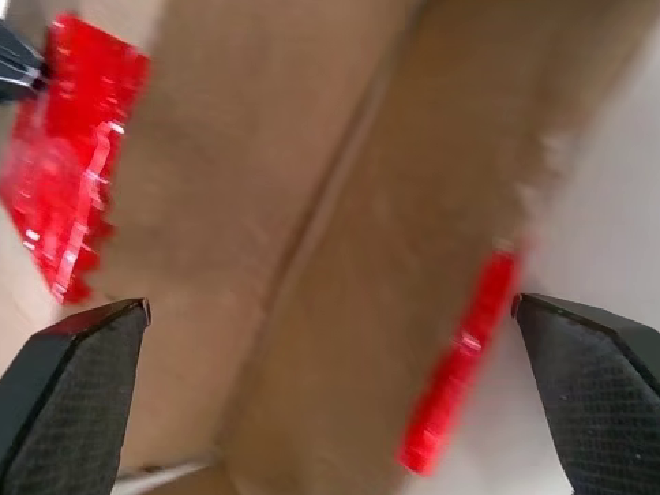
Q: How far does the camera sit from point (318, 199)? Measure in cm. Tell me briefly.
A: Somewhere near 13.7 cm.
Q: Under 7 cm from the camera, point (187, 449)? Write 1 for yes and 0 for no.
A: 0
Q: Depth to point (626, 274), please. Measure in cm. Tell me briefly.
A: Around 9.7 cm.
